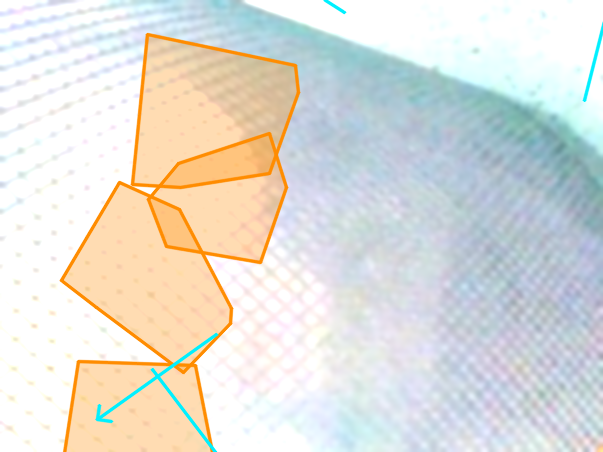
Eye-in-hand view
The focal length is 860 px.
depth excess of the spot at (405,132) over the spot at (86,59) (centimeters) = 5.9
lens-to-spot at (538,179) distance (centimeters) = 24.8
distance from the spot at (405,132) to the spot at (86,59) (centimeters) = 9.1
